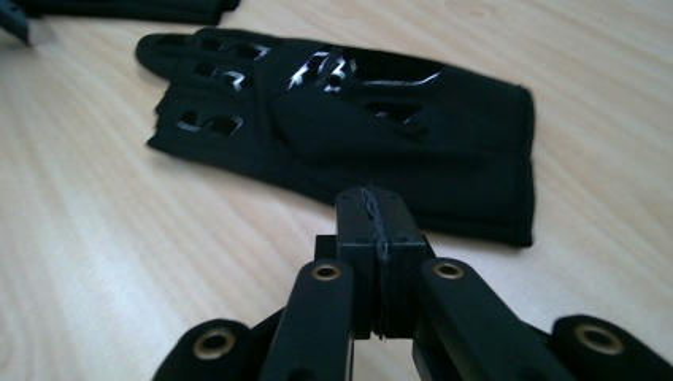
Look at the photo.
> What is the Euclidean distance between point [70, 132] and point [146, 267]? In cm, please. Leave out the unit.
9.5
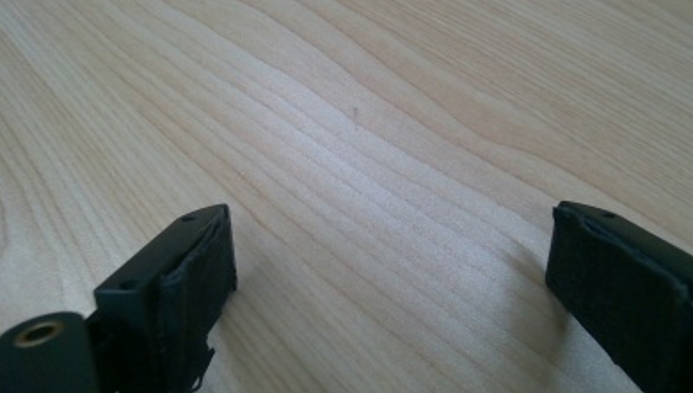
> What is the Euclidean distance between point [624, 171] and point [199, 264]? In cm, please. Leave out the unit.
12.5
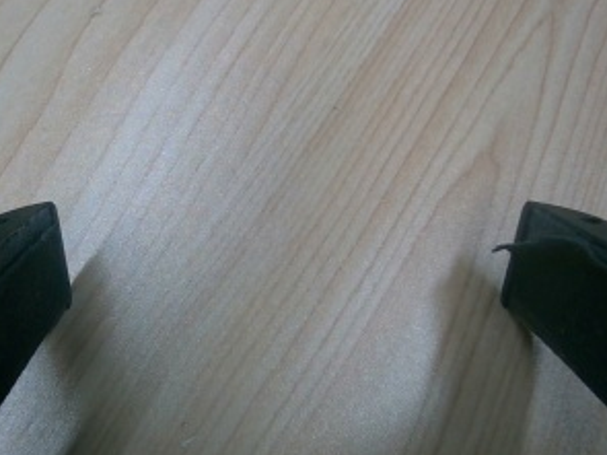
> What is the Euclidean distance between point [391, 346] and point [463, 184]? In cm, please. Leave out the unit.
4.4
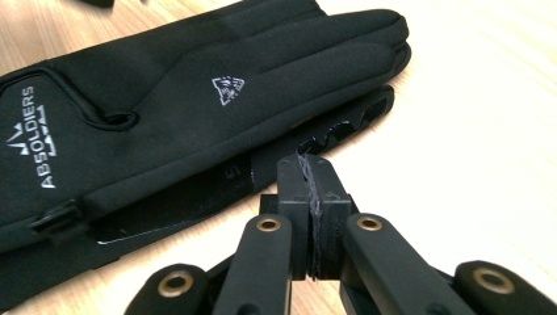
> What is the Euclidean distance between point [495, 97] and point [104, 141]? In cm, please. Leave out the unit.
19.1
